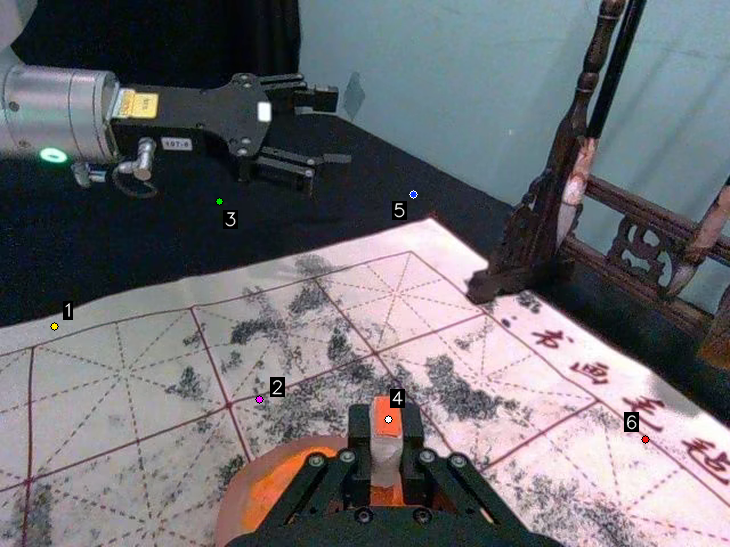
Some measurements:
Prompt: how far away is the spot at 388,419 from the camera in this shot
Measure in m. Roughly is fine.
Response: 0.15

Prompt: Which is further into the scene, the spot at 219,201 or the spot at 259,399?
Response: spot at 219,201

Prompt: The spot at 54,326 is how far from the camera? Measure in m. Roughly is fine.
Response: 0.31

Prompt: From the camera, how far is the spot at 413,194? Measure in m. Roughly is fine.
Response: 0.52

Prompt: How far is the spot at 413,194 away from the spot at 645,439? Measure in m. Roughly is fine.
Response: 0.34

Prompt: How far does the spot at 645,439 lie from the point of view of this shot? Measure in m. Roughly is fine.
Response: 0.25

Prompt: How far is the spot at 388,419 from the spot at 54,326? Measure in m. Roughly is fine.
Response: 0.27

